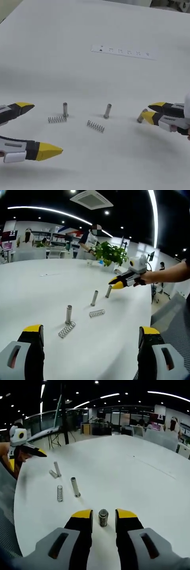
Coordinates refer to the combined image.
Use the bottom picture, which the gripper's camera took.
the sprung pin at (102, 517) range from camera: 12.1 cm
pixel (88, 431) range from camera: 473.4 cm
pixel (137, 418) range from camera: 381.2 cm
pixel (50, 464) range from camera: 37.3 cm
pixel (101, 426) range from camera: 461.8 cm
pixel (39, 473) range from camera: 31.7 cm
